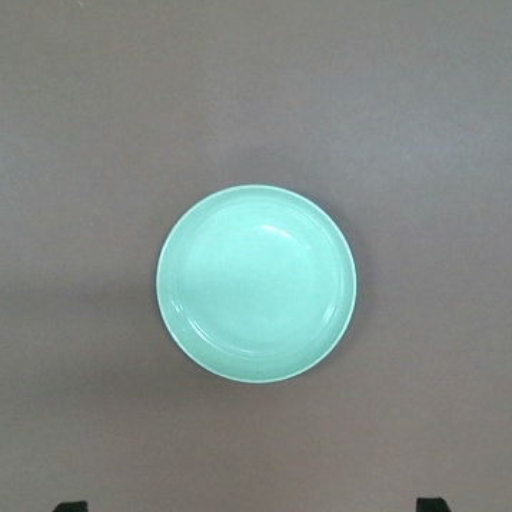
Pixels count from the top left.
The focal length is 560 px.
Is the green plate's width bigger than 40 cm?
No.

